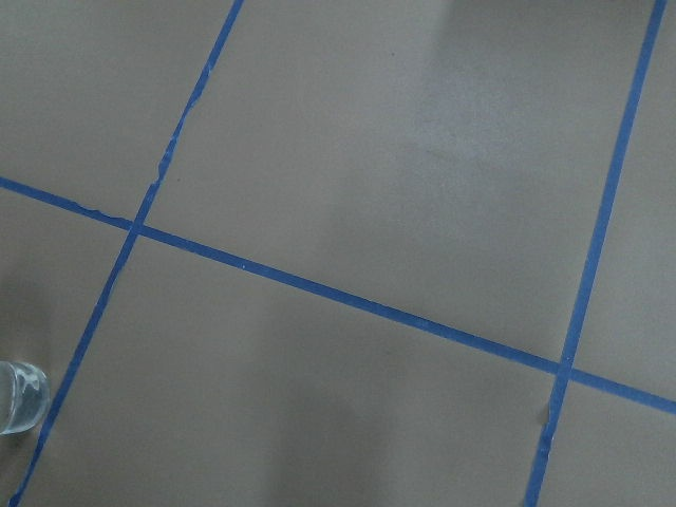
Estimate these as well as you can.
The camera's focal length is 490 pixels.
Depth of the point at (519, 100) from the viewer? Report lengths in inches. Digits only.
18.0
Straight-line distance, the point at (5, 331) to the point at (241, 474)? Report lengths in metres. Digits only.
0.257
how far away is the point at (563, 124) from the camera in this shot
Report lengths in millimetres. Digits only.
449
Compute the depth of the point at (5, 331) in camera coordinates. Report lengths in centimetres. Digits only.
45.0
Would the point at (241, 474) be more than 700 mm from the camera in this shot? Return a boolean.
false
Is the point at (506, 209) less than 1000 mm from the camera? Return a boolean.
true
